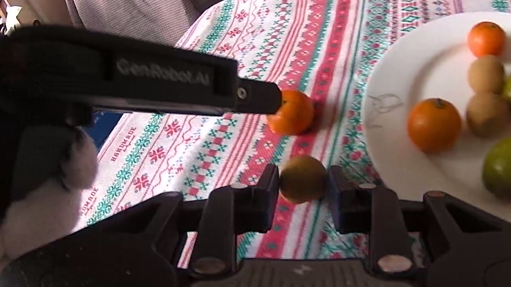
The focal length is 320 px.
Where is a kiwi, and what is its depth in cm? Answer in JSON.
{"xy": [304, 175], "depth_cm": 13.8}
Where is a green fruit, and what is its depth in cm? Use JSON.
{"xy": [509, 168], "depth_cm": 12.4}
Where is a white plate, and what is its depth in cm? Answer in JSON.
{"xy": [427, 64], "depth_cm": 21.9}
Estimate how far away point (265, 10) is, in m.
0.355
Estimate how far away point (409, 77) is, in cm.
21.3
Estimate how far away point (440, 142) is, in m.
0.158
